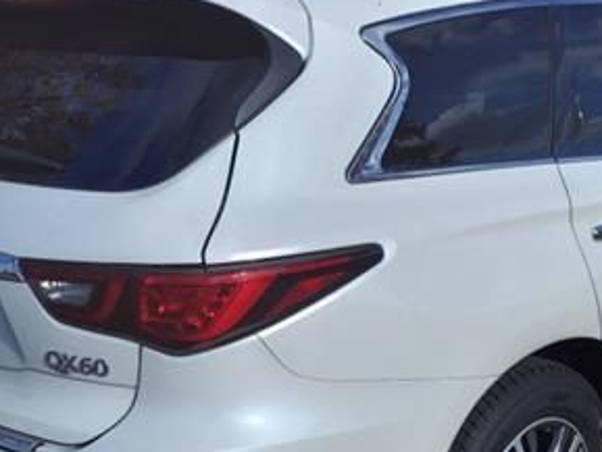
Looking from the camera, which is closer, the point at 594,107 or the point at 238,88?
the point at 238,88

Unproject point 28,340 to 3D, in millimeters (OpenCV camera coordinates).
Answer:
(-597, 253, 2556)

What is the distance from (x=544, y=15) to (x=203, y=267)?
1.35m

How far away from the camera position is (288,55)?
2.55 metres

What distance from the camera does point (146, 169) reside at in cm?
249

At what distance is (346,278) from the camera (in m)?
2.44

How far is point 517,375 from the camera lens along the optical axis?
2.78 m

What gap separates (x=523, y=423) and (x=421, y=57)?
0.94 m

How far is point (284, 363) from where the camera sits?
238cm

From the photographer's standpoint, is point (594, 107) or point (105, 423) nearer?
point (105, 423)

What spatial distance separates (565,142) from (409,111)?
0.56 meters

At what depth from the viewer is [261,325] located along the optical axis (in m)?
2.37

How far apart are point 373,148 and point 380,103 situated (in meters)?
0.12

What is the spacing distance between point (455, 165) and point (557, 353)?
58cm

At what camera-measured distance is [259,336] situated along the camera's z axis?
2362mm

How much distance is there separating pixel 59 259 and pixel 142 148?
300mm

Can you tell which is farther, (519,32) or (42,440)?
(519,32)

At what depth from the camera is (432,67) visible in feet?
9.22

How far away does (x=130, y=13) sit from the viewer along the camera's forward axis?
280cm

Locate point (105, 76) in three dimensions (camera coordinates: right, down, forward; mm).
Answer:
(-461, -354, 2765)

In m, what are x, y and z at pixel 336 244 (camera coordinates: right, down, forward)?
(0.08, 0.04, 2.43)
